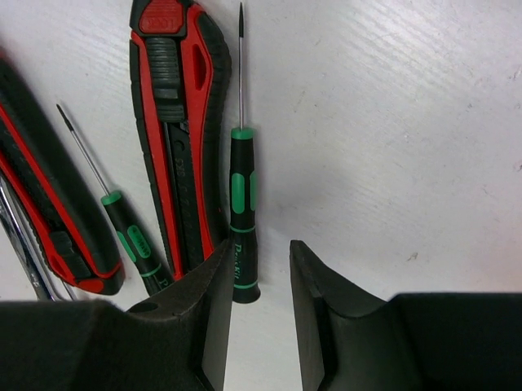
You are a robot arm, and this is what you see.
Operator: From the camera's view, the space between the similar green-handled screwdriver at [157, 277] and the thin black-green screwdriver at [243, 183] lies on which side of the similar green-handled screwdriver at [157, 277], left or right?
A: right
B: left
Robot: A
Operator: Moving from the similar green-handled screwdriver at [157, 277] to the thin black-green screwdriver at [243, 183], does the horizontal pixel coordinate increase?
A: no
B: yes
Robot: B
